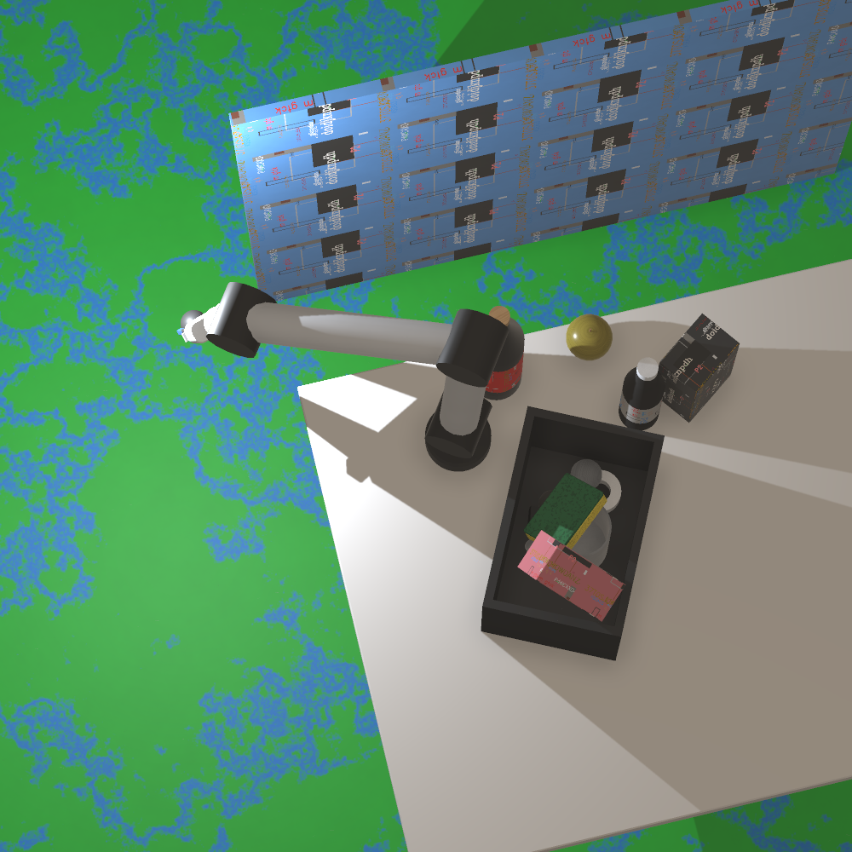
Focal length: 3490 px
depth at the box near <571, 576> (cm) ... 486
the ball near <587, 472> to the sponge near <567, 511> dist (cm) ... 12
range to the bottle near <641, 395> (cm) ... 500
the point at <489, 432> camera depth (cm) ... 511
